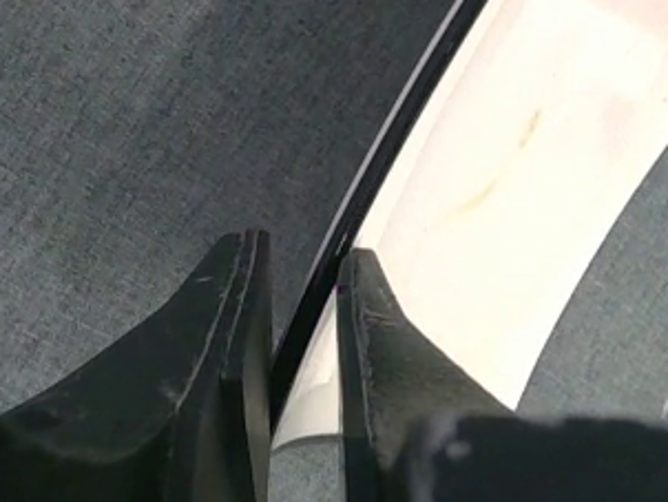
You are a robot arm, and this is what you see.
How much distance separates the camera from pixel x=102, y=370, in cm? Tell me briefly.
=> The z-distance from the camera to pixel x=102, y=370 is 9.0 cm.
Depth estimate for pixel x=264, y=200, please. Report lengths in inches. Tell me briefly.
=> The camera is separated from pixel x=264, y=200 by 10.2 in.
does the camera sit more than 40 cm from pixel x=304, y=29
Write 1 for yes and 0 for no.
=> 0
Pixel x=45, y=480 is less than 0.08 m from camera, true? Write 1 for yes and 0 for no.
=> 1
